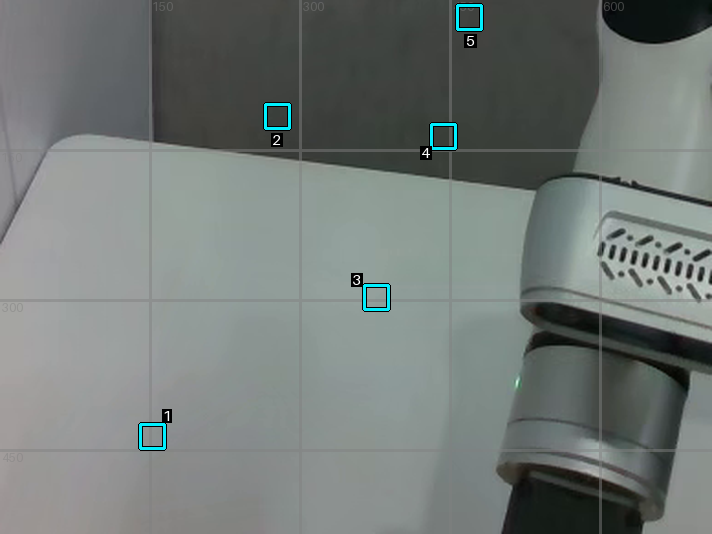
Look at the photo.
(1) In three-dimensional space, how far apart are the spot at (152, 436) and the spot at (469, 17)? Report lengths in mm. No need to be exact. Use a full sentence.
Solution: The distance from the spot at (152, 436) to the spot at (469, 17) is 566 mm.
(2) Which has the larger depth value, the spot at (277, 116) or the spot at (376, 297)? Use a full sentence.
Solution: Of the spot at (277, 116) and the spot at (376, 297), the more distant from the viewpoint is the spot at (277, 116).
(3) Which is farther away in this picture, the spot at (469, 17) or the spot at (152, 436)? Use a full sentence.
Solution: Between the spot at (469, 17) and the spot at (152, 436), the object deeper in the scene is the spot at (469, 17).
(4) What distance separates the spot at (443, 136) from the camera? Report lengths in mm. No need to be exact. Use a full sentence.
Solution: The depth of the spot at (443, 136) is 1120 mm.
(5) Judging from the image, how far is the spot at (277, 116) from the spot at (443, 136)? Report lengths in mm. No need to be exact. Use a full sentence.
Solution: The distance of the spot at (277, 116) from the spot at (443, 136) is about 170 mm.
